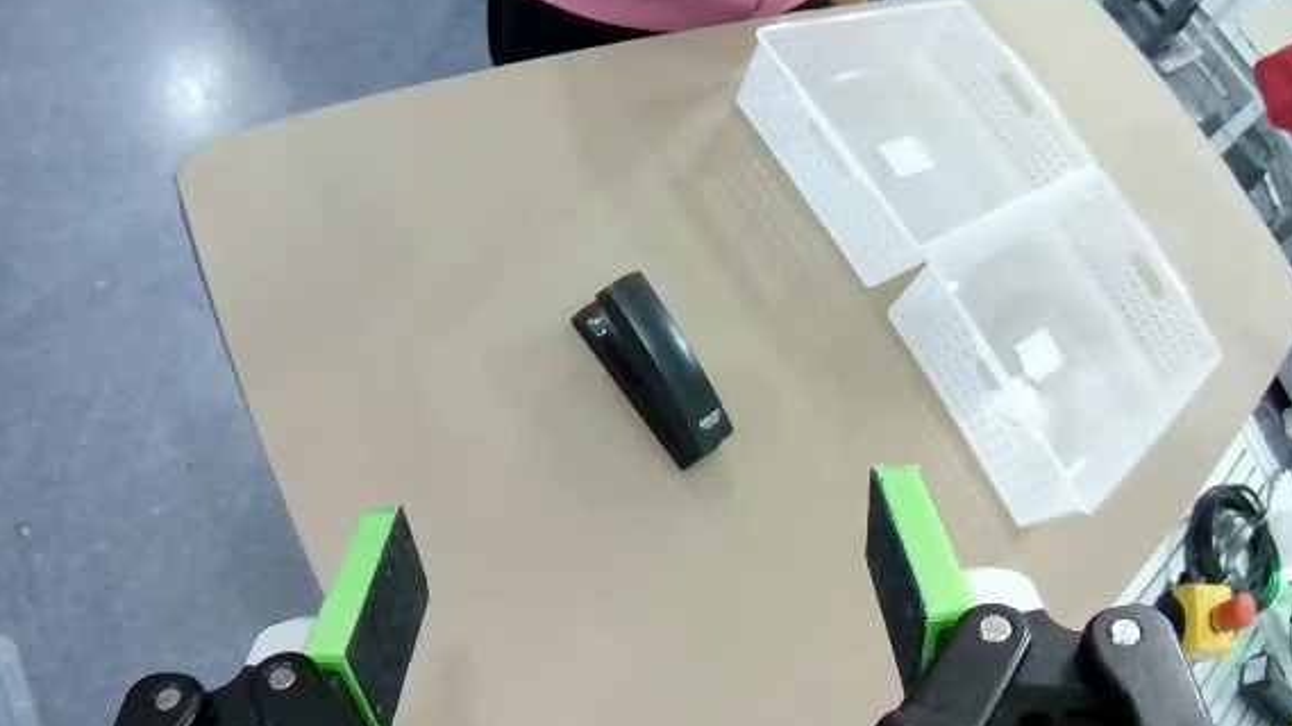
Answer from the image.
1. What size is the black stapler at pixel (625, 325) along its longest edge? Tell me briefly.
Taking its longest dimension, the black stapler at pixel (625, 325) measures about 111 millimeters.
